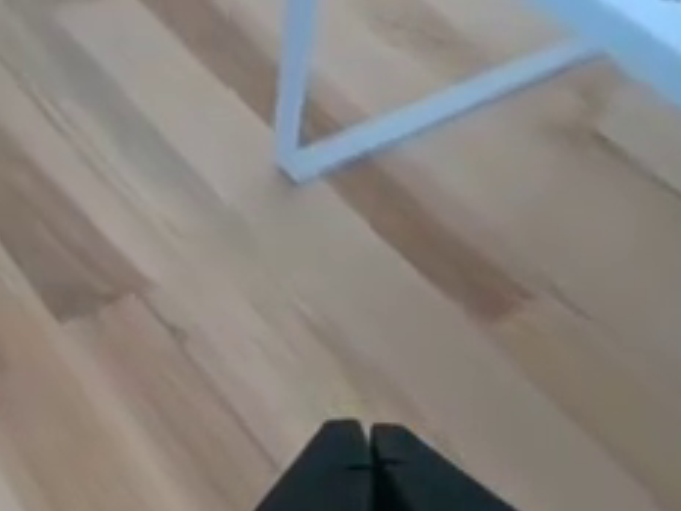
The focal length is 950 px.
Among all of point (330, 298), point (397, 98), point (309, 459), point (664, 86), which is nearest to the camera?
point (309, 459)

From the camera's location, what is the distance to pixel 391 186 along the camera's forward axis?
1.349ft

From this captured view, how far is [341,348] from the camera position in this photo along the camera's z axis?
347mm

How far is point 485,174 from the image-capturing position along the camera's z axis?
1.387 feet

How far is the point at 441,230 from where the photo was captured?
0.396 metres

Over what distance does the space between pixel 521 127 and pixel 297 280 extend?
14.5 centimetres

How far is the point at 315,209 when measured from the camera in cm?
39.6

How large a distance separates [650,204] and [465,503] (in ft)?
1.195

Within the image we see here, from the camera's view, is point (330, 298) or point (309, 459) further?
point (330, 298)

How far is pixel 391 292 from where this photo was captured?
36.8 centimetres

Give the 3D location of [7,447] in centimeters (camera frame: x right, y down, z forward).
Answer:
(-10.9, 6.3, 30.2)

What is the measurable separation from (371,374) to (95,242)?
0.120 m

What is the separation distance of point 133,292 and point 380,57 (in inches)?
7.51

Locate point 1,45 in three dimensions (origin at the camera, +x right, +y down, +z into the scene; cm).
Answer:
(-16.2, -10.0, 44.6)

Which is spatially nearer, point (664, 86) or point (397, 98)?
point (664, 86)

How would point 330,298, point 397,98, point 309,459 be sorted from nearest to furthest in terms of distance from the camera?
1. point 309,459
2. point 330,298
3. point 397,98

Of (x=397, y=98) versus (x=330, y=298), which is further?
(x=397, y=98)

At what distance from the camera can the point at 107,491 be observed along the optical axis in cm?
29.6

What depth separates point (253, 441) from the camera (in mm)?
315

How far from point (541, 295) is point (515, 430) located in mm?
67

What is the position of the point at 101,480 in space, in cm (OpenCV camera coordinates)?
(-7.7, 7.2, 29.8)

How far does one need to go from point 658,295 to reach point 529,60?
0.153 metres

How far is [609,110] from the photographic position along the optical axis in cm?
46.5
